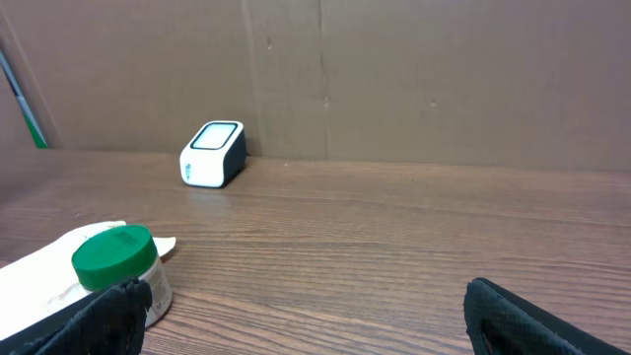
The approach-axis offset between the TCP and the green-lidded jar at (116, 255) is 152 millimeters.
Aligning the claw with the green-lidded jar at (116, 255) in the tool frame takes 173 millimeters to the left and 109 millimeters down.
